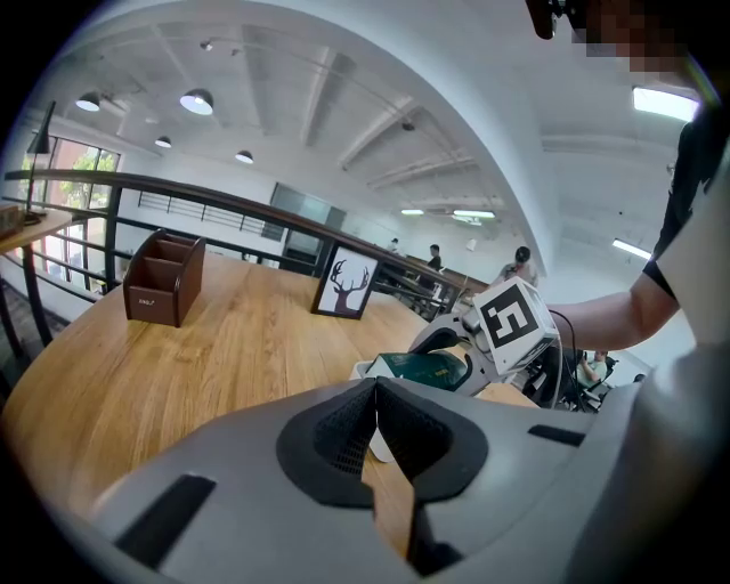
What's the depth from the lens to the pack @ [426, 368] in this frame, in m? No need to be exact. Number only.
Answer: 0.2
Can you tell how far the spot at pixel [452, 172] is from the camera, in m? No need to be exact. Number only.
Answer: 3.2
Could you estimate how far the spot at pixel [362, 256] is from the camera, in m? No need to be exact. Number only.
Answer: 0.4
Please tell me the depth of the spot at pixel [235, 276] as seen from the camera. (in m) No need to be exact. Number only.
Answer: 0.4
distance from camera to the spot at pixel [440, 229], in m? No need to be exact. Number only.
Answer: 5.4
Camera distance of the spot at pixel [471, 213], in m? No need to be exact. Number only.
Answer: 3.7
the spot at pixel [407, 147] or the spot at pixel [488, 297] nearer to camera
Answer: spot at pixel [488, 297]
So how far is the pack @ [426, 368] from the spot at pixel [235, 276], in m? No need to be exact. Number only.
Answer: 0.5
